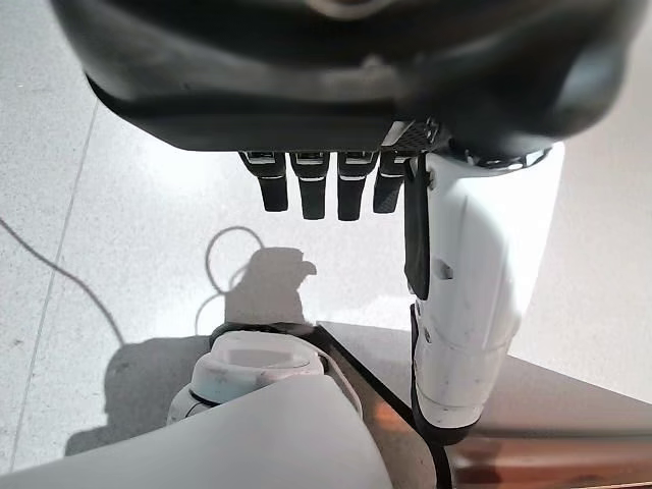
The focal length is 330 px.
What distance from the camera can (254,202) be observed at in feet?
1.869

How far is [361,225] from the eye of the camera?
61.1 centimetres

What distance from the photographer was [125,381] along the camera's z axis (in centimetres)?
45.6

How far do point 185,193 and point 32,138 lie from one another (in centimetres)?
23.9

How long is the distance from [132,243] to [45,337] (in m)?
0.162

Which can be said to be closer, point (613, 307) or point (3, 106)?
point (3, 106)

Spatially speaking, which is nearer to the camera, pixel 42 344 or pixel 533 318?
pixel 42 344

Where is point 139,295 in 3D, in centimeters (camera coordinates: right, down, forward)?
(-28.7, 8.0, 48.8)

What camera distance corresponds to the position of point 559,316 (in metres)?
0.666

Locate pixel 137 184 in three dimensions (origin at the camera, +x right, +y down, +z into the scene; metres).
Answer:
(-0.315, -0.090, 0.528)

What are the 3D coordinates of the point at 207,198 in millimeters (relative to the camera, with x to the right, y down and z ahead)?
(-211, -72, 550)

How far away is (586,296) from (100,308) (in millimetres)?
893

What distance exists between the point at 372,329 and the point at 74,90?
2.080ft

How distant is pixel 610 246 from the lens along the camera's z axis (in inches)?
29.59

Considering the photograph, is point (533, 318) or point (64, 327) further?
point (533, 318)

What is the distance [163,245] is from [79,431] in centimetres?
26.4

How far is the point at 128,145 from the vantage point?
541 millimetres

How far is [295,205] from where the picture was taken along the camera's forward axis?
588mm

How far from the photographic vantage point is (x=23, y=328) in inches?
17.47

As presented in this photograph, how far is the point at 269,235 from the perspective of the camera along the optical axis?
1.841 ft

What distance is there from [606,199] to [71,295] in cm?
108.6
